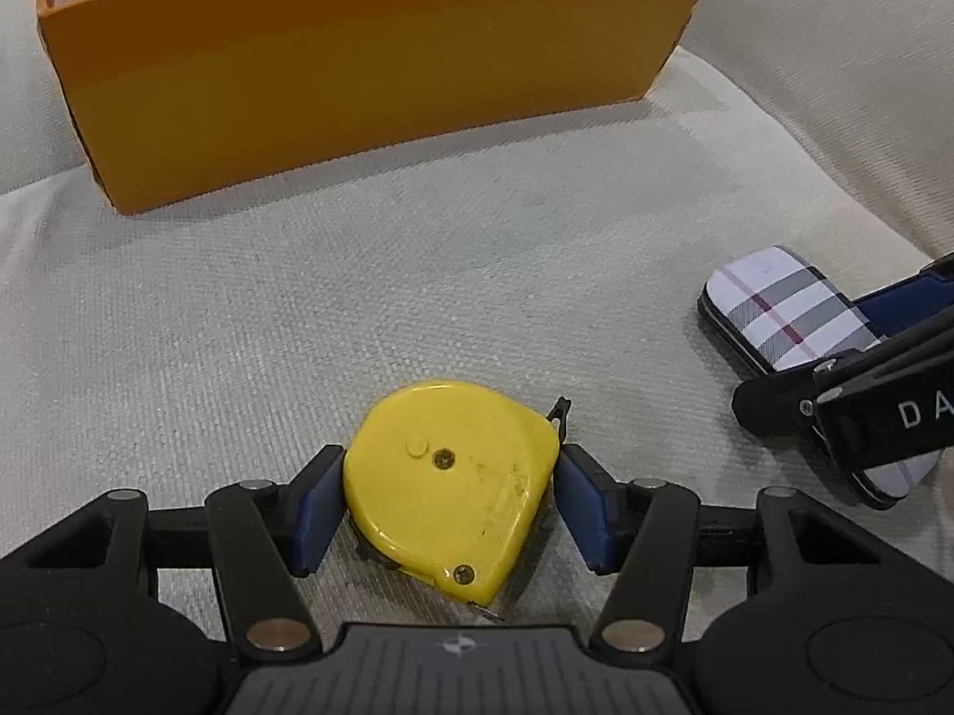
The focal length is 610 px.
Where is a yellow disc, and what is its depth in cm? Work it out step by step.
Position in the image: (448, 466)
Opposite edges: (354, 438), (532, 522)
Span in the image = sqrt((532 - 354)^2 + (522 - 438)^2) = 197 px
Physical span ≈ 4.3 cm
Distance from the camera = focal length * physical span / span in the image = 610 * 4.3 / 197 = 13.3 cm
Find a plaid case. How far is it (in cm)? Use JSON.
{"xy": [785, 309], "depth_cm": 17.9}
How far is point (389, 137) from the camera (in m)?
0.250
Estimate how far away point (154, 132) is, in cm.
19.7
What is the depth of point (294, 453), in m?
0.160
